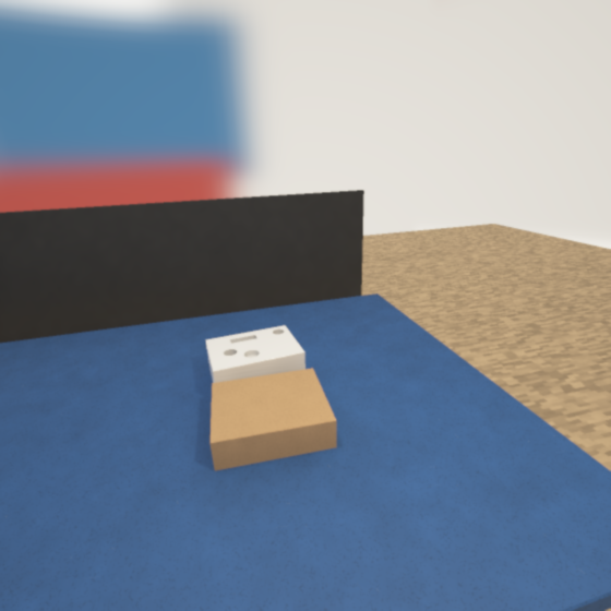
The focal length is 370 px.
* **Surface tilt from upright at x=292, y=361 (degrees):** 0
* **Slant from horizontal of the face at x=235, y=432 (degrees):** 2
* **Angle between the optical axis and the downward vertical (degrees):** 68
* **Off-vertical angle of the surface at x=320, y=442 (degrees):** 0
